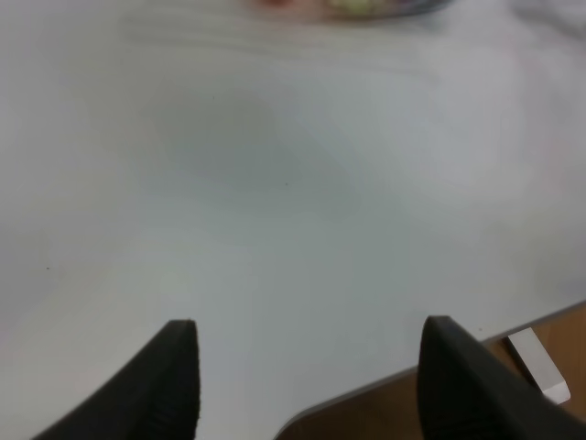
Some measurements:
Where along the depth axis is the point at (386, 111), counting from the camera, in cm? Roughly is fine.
54 centimeters
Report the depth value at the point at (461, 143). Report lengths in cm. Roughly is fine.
52 centimeters
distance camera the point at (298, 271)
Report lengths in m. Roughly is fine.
0.42 meters
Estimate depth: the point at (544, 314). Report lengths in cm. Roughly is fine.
42 centimeters
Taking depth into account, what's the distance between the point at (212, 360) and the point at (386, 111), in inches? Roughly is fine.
12 inches
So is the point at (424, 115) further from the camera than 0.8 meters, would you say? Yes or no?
No
